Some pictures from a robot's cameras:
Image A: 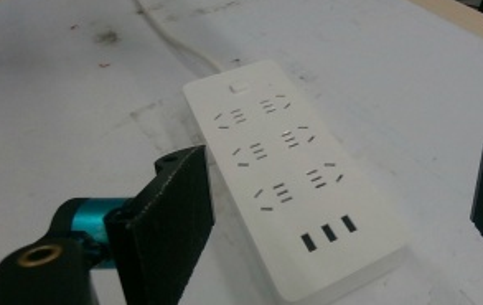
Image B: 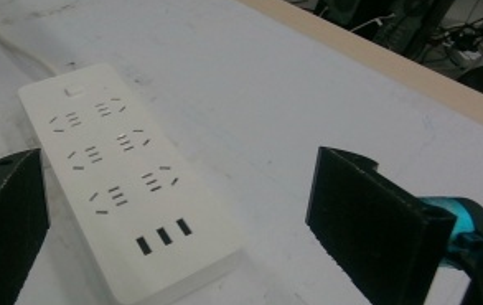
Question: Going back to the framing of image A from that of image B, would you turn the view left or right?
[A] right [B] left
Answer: [B] left

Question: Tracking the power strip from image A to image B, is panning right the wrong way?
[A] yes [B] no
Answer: [A] yes

